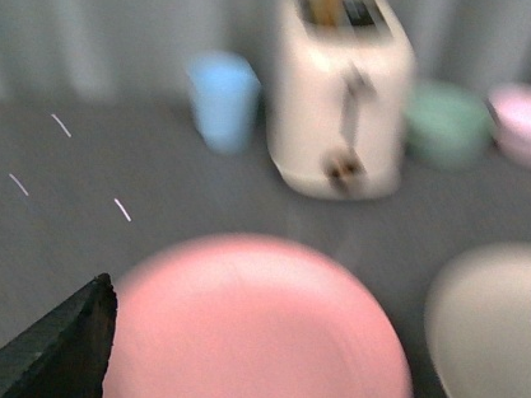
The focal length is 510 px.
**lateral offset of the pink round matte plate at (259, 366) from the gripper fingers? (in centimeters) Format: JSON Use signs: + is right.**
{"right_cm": -2.2}

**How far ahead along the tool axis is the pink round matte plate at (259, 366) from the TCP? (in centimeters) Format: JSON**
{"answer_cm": 18.6}

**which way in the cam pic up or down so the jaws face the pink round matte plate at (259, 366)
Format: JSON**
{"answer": "down"}

